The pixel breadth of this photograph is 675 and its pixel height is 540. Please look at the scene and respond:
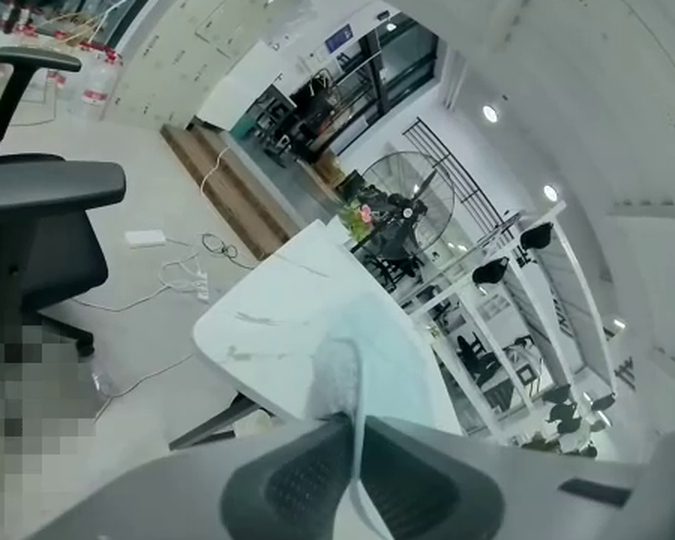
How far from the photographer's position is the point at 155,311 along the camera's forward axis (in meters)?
0.825

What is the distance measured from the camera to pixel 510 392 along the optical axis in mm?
3629

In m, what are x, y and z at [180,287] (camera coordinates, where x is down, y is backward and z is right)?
(0.063, -1.019, -0.781)

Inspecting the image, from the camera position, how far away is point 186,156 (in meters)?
1.778

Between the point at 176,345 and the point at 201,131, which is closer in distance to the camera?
the point at 176,345

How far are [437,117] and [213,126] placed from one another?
6119 mm

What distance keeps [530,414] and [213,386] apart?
3.081m

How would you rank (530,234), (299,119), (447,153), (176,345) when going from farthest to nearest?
1. (447,153)
2. (299,119)
3. (530,234)
4. (176,345)

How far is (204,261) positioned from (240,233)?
52.0 cm

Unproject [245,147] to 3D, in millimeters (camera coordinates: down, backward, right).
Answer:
(-1496, -2567, -1106)

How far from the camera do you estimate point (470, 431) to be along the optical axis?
7.021ft

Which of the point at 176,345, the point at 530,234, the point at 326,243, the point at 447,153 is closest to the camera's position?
the point at 326,243

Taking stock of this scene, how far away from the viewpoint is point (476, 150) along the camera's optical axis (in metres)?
5.478

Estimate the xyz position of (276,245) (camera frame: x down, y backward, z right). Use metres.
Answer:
(-0.217, -1.931, -0.516)

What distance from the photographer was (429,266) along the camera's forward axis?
264.8cm

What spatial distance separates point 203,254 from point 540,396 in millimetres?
3469

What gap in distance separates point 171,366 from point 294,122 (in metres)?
4.059

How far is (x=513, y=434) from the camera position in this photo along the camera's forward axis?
178.7 cm

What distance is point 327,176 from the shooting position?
544.5 centimetres

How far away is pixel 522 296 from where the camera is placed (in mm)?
1465

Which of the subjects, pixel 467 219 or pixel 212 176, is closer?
pixel 212 176

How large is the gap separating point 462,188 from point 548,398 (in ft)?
20.205

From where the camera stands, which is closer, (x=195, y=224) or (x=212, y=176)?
(x=195, y=224)
